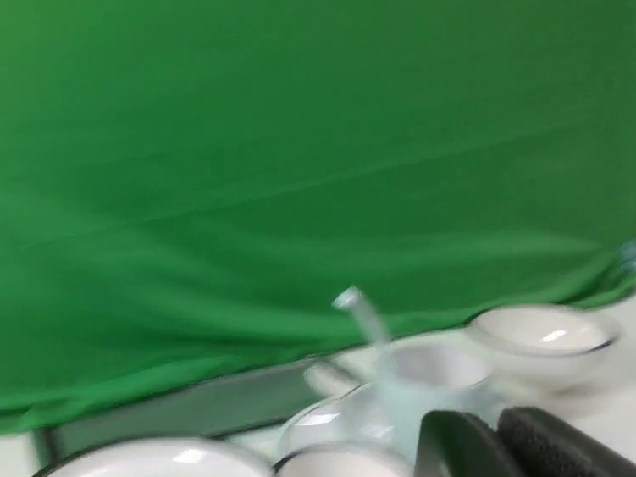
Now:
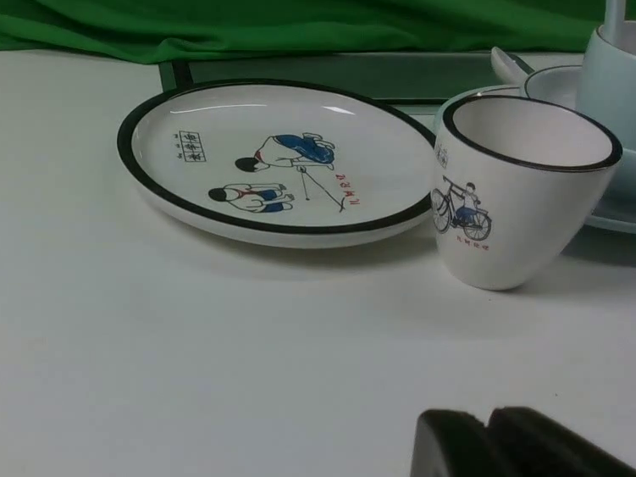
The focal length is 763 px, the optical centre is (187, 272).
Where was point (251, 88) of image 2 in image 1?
[111, 452]
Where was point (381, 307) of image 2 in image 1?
out of view
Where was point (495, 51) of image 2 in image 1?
[314, 366]
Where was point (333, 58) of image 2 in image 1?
[181, 393]
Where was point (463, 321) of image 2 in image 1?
out of view
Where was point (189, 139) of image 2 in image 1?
out of view
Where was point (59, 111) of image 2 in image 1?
out of view
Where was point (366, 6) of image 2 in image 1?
[199, 343]
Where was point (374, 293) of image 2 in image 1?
out of view
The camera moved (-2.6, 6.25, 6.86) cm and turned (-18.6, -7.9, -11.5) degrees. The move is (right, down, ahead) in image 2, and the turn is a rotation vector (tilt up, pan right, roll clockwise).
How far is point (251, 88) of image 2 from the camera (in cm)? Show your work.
Match in image 1: (111, 452)
Lens distortion: small
Corrected for the turn = (111, 452) rotated by (18.6, 7.9, 11.5) degrees = (208, 194)
Shift in y = 194 − 88 = 106 px
Pixels from centre = 194 − 272 = -78 px
Depth = (focal length × move down − pixels from centre × move ahead) ÷ shift = (763 × 6.25 − (-78) × 6.86) ÷ 106 = (4768.75 − (-535.08)) ÷ 106 = 5303.83 ÷ 106 = 50.0 cm
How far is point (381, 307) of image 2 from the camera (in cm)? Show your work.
Match in image 1: out of view, so can't triangulate
Estimated depth ≈ 35.5 cm
